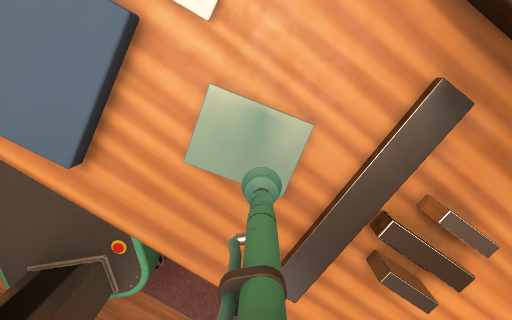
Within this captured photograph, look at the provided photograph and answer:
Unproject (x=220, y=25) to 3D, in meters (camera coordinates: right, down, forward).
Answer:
(-0.039, -0.146, 0.309)

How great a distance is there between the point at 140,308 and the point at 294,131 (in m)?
1.327

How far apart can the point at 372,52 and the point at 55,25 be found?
33.2 cm

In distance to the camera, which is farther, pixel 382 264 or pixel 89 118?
pixel 382 264

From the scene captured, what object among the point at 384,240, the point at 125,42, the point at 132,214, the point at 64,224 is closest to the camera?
the point at 125,42

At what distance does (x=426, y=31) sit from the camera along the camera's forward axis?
1.007ft

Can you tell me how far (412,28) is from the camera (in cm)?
30.6

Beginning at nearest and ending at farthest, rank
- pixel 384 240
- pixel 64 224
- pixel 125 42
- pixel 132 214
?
1. pixel 125 42
2. pixel 384 240
3. pixel 132 214
4. pixel 64 224

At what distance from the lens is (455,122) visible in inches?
12.55

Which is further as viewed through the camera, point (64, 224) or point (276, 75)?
point (64, 224)

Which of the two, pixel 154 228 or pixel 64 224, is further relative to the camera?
pixel 64 224

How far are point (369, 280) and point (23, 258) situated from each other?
1.047m

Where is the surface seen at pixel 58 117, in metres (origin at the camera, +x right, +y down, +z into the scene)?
(-0.216, -0.047, 0.311)

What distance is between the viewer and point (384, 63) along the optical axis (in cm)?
31.6

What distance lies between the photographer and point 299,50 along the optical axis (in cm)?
31.4

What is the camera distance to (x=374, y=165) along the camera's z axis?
0.334 meters

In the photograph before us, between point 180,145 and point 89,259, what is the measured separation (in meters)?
0.775

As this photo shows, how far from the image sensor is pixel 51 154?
0.322 meters

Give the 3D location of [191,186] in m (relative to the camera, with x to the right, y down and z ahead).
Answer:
(-0.082, 0.034, 0.360)

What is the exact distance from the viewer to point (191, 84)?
1.070 feet

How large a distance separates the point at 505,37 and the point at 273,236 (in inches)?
13.86

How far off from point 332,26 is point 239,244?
0.261 metres

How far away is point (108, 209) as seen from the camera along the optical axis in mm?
371
